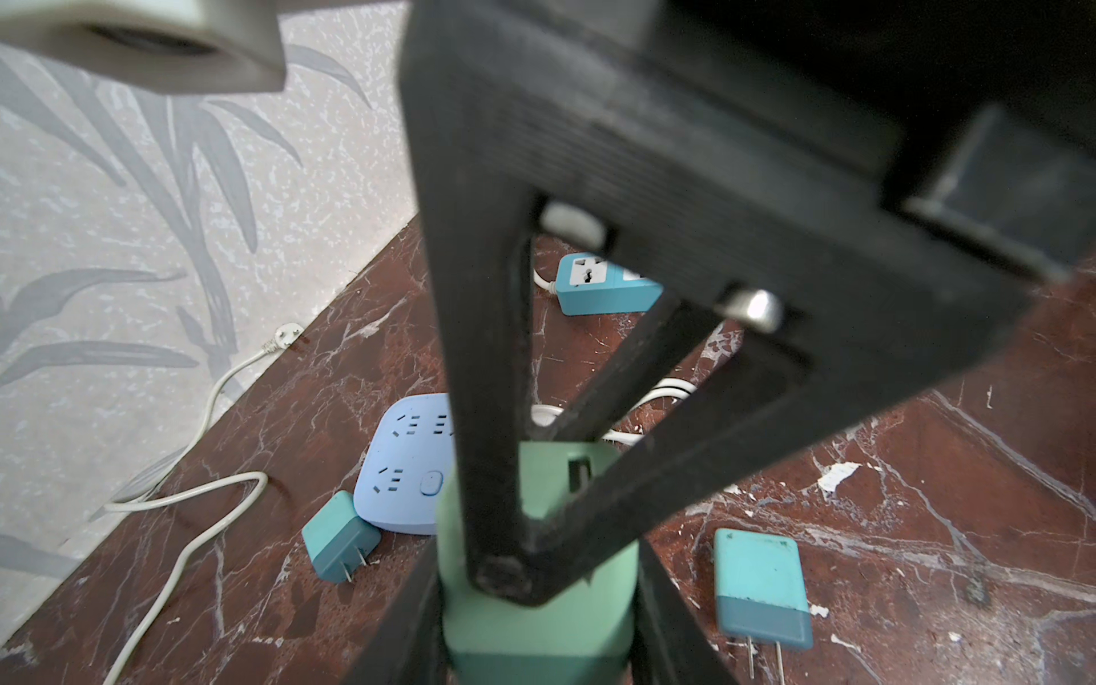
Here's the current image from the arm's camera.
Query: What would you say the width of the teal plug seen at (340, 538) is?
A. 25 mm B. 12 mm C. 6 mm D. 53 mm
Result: D
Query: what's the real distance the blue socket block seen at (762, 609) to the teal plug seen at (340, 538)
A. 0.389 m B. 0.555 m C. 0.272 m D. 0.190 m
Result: C
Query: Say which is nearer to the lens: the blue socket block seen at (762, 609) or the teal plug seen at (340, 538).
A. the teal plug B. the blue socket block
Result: B
